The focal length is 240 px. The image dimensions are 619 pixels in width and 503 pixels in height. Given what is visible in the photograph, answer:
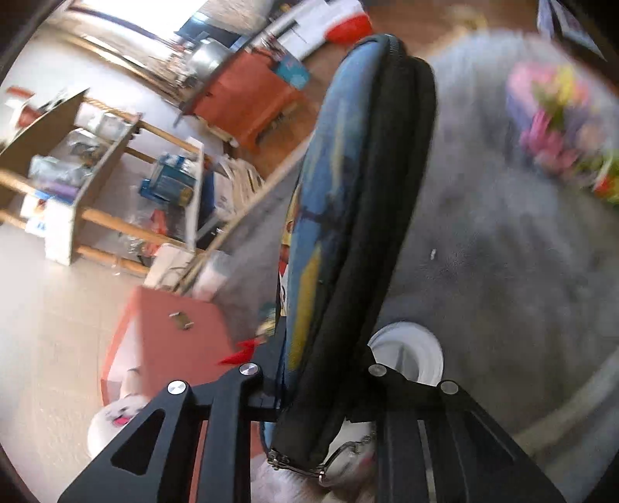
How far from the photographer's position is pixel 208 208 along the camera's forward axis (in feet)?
2.324

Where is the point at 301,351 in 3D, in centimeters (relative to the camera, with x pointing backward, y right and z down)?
(-6.5, -0.2, 2.6)

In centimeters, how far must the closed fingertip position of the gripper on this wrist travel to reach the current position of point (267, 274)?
19.0

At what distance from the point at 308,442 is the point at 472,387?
0.149 m

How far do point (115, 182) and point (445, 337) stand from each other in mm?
961

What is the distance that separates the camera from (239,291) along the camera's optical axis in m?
0.343

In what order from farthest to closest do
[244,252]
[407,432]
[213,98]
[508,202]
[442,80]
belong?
1. [213,98]
2. [244,252]
3. [442,80]
4. [508,202]
5. [407,432]

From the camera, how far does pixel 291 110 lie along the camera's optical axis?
3.818ft

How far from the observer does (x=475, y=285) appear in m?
0.156

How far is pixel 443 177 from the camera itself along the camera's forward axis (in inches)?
7.70

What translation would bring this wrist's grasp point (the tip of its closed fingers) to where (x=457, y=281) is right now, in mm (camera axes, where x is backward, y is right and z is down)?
(-37, 121, -19)

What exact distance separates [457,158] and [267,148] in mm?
1175

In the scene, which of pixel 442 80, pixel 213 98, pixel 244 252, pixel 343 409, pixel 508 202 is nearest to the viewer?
pixel 343 409

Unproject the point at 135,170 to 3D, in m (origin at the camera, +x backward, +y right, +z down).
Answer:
(-0.708, -0.689, -0.362)

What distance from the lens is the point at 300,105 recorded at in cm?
116.1

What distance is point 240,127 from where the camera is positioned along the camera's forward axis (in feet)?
3.429

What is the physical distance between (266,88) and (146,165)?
65.8 cm

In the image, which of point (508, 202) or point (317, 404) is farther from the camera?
point (508, 202)

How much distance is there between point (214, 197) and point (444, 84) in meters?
0.727

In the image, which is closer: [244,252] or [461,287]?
[461,287]

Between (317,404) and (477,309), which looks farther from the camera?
(477,309)

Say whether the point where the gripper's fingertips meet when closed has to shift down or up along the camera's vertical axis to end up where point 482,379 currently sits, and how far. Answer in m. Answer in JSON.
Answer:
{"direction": "down", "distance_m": 0.055}

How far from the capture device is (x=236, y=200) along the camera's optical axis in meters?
0.834

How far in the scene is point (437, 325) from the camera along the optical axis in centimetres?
16.8

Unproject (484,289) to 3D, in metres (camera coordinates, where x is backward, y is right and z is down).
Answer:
(-0.150, 0.138, 0.022)

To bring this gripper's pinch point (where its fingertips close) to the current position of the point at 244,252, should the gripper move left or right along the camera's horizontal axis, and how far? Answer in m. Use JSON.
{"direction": "left", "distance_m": 0.104}

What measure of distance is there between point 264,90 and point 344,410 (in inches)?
48.94
